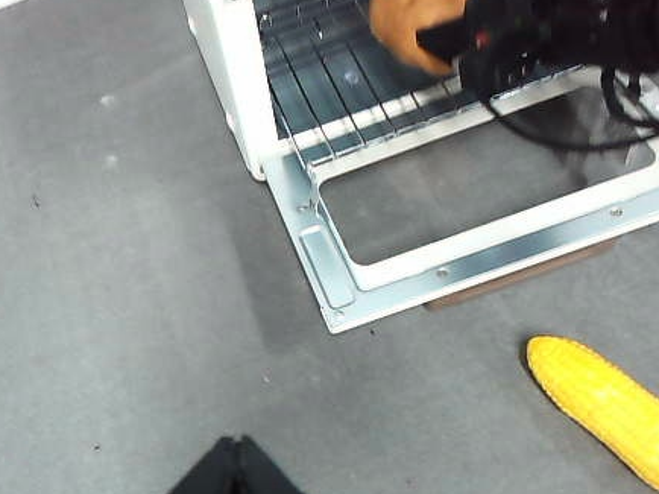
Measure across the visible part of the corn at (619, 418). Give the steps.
Real span ≈ 3.9 cm
Edges: (604, 441), (641, 387)
Apparent span = sqrt((641 - 604)^2 + (441 - 387)^2) = 65 px
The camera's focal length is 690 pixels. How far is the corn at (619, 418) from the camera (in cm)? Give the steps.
Depth = focal length * real span / apparent span = 690 * 3.9 / 65 = 41.4 cm
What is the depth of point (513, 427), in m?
0.454
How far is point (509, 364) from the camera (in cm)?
47.4
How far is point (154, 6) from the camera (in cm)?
70.7
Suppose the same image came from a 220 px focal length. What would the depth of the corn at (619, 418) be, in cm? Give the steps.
Depth = focal length * real span / apparent span = 220 * 3.9 / 65 = 13.2 cm
